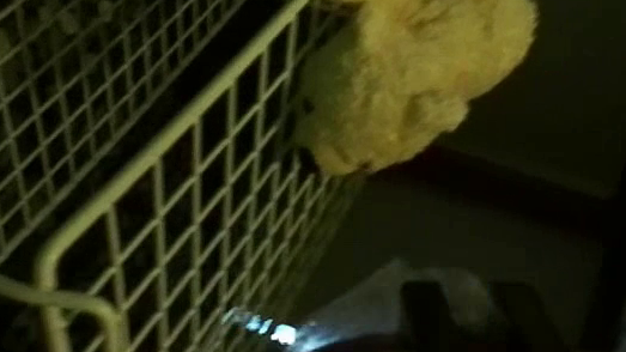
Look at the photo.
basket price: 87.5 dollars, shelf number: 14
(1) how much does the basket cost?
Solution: the basket costs 87.5 dollars.
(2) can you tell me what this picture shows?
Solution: a dim, blurry view of a fluffy yellowish object at the edge of a pale wire basket, with a bright bluish-white light near the bottom.
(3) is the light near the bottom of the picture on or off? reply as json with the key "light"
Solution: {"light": "on"}
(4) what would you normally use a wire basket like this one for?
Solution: storing or holding things
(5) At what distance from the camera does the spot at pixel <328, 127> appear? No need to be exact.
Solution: about 0.4 meters
